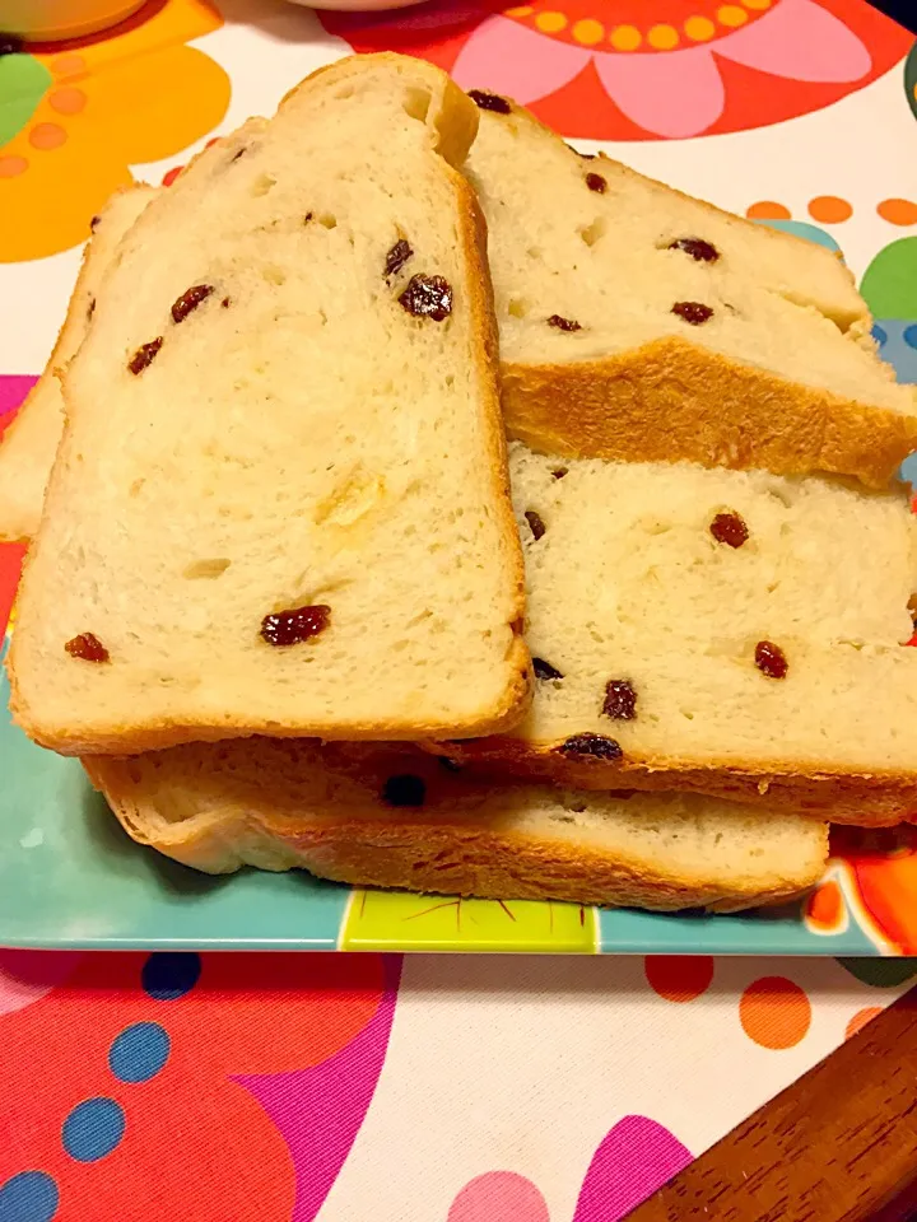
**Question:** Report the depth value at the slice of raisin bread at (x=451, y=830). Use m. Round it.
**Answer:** 0.28 m.

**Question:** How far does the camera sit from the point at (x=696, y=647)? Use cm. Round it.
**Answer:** 30 cm.

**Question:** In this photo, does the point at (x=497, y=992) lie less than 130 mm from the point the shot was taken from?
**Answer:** No.

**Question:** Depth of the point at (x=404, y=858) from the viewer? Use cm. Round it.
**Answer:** 29 cm.

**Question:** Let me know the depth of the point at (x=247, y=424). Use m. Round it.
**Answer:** 0.30 m.

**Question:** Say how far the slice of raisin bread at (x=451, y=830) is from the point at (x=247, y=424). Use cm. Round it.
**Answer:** 9 cm.

